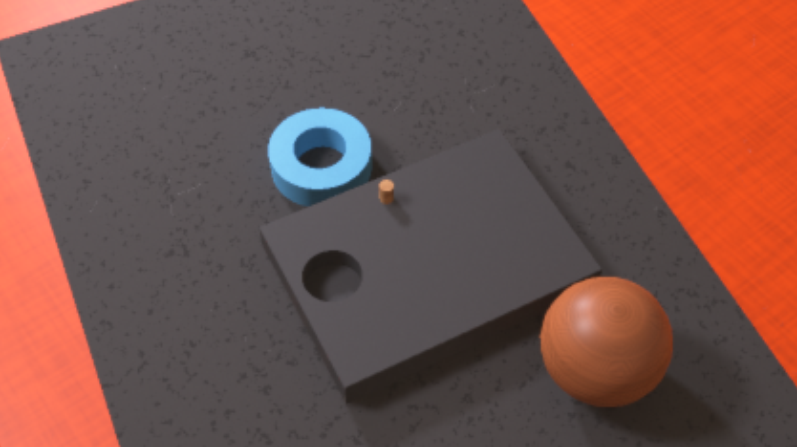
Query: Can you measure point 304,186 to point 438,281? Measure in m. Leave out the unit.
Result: 0.10
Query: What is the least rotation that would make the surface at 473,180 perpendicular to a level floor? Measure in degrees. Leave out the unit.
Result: 90
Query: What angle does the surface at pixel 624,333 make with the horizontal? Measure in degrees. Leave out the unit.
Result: 21
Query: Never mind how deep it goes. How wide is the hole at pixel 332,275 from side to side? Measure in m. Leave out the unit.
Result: 0.03
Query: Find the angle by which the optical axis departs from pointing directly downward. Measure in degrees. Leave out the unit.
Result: 34
